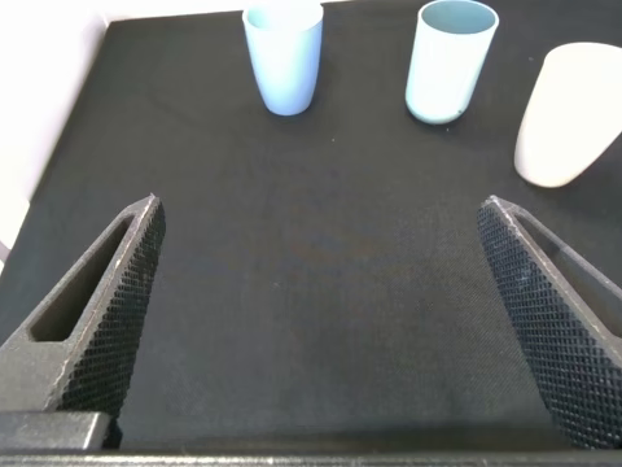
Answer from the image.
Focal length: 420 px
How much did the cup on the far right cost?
The photo doesn't show its price, so I can't tell.

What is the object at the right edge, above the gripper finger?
A white or cream cup

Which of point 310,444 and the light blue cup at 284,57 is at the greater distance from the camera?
light blue cup at 284,57

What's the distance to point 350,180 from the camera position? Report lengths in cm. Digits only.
42.0

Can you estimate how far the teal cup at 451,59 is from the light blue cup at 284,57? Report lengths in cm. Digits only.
15.6

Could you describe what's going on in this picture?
A camera looks down between two dark, textured gripper fingers at a black surface. Three pale cups stand toward the far side, and the middle of the surface is empty. A bright white area shows at the upper left.

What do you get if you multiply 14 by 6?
Multiplying 14 by 6 gives 84.

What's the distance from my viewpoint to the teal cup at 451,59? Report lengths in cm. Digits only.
38.5

